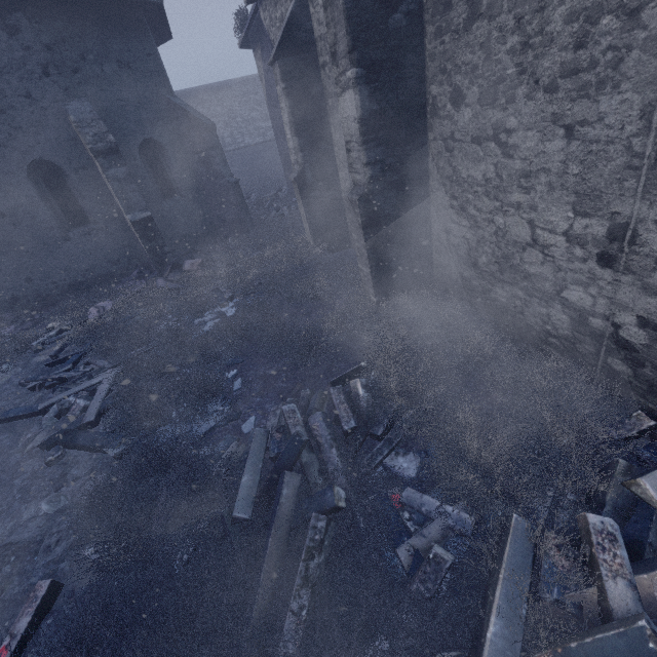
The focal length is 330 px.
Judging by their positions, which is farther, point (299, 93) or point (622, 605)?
point (299, 93)

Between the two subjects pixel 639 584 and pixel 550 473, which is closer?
pixel 639 584

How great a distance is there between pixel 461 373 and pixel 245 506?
10.4 ft

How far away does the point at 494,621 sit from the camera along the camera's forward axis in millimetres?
2133

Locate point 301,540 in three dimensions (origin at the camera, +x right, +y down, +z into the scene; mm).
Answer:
(-250, 1951, 3023)

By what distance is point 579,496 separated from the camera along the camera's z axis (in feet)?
9.58

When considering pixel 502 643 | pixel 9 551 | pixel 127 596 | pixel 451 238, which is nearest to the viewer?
pixel 502 643

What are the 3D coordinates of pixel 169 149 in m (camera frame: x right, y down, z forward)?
(-5.35, -6.05, 11.09)

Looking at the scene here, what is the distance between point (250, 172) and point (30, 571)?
37.0 metres

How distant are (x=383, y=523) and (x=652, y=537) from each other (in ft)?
6.66

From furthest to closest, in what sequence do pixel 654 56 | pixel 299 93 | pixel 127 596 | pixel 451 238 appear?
1. pixel 299 93
2. pixel 451 238
3. pixel 127 596
4. pixel 654 56

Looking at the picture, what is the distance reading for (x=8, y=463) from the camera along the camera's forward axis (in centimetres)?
503

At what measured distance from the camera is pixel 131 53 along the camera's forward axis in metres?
9.78

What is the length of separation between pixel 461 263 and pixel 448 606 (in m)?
4.36

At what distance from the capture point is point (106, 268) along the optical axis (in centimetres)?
1075

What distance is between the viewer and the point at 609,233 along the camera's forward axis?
3023 mm

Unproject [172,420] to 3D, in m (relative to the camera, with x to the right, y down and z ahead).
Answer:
(-2.41, 1.42, 5.09)

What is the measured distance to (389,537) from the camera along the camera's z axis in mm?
2992

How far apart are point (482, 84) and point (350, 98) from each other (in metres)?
1.68

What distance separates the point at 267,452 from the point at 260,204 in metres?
15.6

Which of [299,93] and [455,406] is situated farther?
[299,93]

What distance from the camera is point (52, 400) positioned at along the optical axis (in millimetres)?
5938

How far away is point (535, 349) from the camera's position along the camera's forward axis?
14.4 feet
